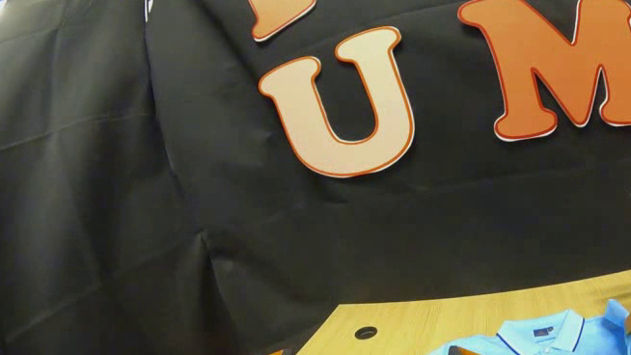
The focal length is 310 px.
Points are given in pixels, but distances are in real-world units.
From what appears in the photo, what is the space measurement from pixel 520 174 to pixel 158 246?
88.8 centimetres

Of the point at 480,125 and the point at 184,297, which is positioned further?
the point at 184,297

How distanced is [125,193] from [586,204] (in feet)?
3.600

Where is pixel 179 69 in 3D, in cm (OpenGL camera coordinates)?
(-40.2, 36.5, -79.3)

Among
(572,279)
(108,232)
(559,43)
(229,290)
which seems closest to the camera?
(559,43)

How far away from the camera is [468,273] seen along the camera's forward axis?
0.621 metres

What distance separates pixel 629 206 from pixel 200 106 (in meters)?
1.087

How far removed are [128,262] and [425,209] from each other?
2.445ft

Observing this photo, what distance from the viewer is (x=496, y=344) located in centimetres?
40.6

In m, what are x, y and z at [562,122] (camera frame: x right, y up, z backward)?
(0.456, 0.145, -0.444)

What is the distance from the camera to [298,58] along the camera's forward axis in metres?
0.672

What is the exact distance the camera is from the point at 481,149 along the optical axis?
543 mm

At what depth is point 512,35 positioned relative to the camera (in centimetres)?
43.8

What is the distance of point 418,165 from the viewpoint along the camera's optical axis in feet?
2.030

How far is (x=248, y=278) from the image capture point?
828mm

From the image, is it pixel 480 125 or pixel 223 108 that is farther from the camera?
pixel 223 108

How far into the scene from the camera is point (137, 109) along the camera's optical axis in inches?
31.21

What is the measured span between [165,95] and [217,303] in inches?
27.49

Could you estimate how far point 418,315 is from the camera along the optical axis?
62.1 centimetres

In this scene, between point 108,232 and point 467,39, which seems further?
point 108,232

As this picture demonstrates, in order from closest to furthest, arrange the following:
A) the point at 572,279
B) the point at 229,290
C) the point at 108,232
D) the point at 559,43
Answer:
the point at 559,43
the point at 572,279
the point at 108,232
the point at 229,290

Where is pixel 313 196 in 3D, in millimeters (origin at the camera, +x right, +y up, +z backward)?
(-7, -53, -775)

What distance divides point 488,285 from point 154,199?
35.33 inches
